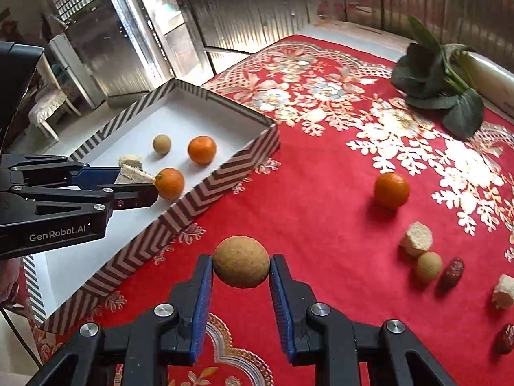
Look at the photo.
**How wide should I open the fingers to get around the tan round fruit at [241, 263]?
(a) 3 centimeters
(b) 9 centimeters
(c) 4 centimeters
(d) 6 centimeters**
a

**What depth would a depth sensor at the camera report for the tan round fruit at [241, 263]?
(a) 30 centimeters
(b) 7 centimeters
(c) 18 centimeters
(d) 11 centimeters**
d

